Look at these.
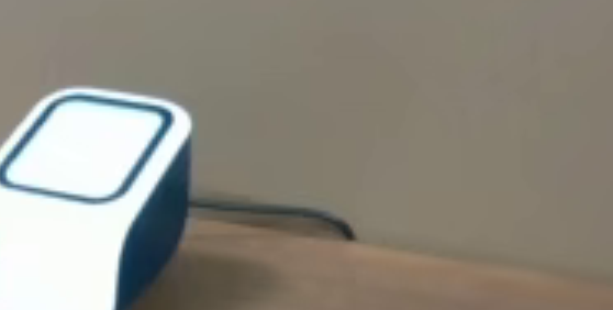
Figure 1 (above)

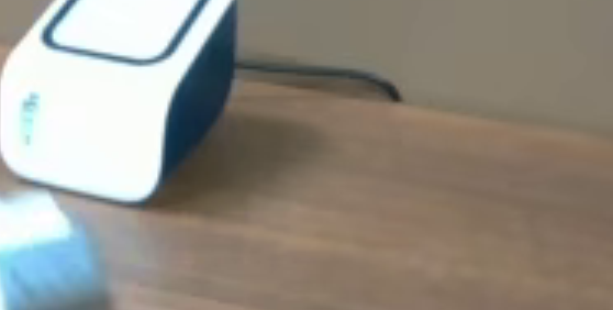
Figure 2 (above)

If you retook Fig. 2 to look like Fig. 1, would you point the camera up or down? up
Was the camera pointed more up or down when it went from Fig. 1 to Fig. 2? down
